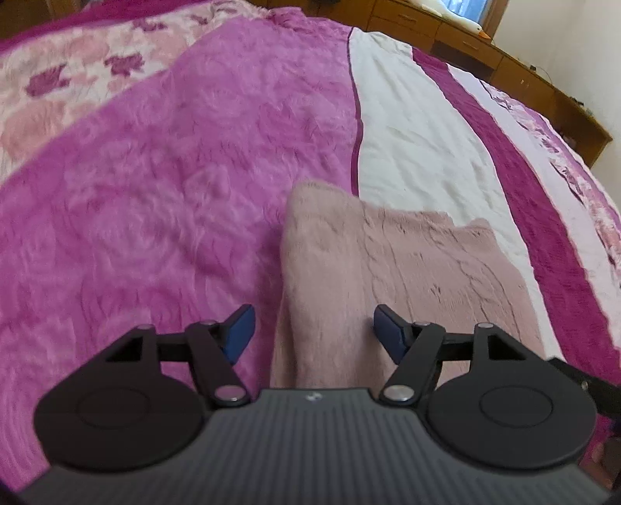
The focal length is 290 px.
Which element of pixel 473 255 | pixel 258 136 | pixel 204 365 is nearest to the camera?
pixel 204 365

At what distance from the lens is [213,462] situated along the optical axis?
3.9cm

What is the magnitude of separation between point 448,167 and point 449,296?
1.027 ft

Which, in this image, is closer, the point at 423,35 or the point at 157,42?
the point at 157,42

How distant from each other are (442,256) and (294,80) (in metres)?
0.44

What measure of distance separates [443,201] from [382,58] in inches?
27.05

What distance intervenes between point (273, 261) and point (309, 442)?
0.20 metres

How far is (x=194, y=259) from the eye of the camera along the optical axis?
20.8cm

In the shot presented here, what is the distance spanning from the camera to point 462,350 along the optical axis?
0.286ft

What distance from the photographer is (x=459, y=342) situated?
8.5cm

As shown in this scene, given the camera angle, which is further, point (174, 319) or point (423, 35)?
point (423, 35)

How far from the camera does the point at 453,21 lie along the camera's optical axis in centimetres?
161.6

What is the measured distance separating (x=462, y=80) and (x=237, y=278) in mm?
1202

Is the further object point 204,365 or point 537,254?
point 537,254

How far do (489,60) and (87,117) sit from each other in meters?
2.62

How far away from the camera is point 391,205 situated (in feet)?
1.07

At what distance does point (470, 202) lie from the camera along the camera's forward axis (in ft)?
1.23

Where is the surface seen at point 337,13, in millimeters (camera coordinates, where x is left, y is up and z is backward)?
(-166, 1665, -1625)

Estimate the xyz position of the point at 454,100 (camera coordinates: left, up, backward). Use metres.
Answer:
(-0.393, 0.395, -0.678)

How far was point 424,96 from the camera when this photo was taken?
2.005 ft

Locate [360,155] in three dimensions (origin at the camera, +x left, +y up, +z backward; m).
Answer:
(-0.060, 0.114, -0.371)

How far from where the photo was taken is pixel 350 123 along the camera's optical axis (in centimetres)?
41.0

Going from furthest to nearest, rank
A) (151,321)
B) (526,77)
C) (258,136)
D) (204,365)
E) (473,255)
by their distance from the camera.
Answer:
(526,77) > (258,136) > (473,255) > (151,321) > (204,365)
